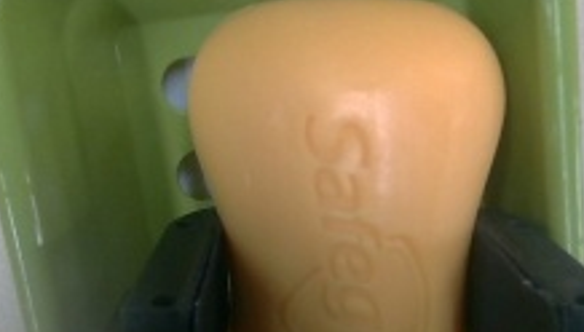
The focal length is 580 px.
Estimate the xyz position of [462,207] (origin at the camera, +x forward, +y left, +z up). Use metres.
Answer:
(0.077, -0.023, -0.006)

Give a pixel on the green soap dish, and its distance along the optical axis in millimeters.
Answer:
[6, 137], 87 millimeters

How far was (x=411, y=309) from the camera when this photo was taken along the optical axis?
0.073 metres

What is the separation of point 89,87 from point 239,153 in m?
0.044

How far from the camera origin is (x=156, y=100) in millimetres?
113

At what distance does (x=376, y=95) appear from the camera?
71mm

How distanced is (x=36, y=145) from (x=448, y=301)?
6.6 cm

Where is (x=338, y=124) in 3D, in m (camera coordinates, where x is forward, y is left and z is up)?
(0.070, -0.006, 0.005)

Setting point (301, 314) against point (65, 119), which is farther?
point (65, 119)

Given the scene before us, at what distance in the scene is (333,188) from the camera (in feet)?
0.231

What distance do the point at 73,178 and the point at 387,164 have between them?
2.22 inches

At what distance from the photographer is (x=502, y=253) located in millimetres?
79

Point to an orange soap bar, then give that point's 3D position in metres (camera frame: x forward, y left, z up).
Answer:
(349, 164), at (0.070, -0.007, 0.000)

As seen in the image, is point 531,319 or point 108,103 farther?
point 108,103

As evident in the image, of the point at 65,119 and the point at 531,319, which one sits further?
the point at 65,119

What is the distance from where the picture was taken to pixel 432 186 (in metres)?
0.073

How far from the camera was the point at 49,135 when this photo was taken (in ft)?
0.309

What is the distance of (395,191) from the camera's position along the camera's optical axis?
71 mm
